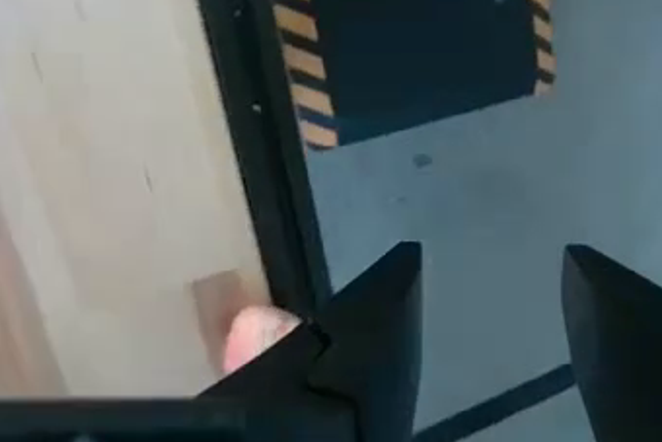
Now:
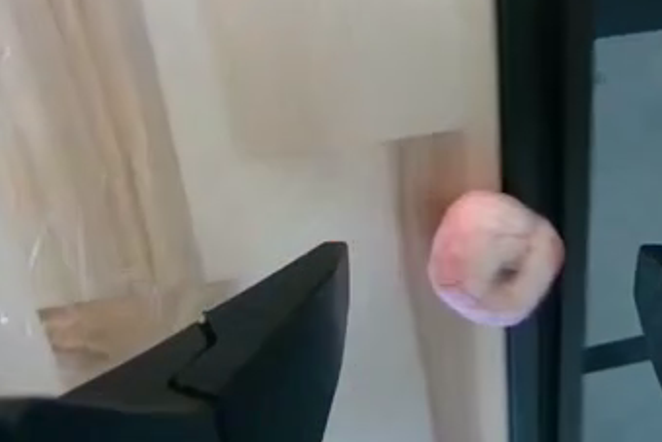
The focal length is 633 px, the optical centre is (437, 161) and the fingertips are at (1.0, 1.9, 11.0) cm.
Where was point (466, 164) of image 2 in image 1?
[242, 289]
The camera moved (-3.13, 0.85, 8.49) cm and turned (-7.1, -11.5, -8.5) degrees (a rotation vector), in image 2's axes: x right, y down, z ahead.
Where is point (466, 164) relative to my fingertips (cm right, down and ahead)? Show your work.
In image 1: (242, 289)
Lens distortion: small
With the camera's turn undone = (242, 289) rotated by (7.1, 11.5, 8.5) degrees = (366, 186)
Disparity in x = 366 − 466 = -100 px
Pixels from centre = 366 − 437 = -71 px
Depth = (focal length × move right − pixels from centre × move ahead) / disparity = (633 × (-3.13) − (-71) × 8.49) / (-100) = (-1981.29 − (-602.79)) / (-100) = -1378.5 / (-100) = 13.8 cm
Right of the camera = (x − centre x) × depth / focal length = (466 − 437) × 13.8 / 633 = 0.6 cm
Down from the camera = (y − centre y) × depth / focal length = (164 − 161) × 13.8 / 633 = 0.1 cm
Offset = (right, down, depth) − fingertips = (0.6, 0.1, 13.8) − (1.0, 1.9, 11.0) = (-0.4, -1.8, 2.8) cm
Between the fingers? no
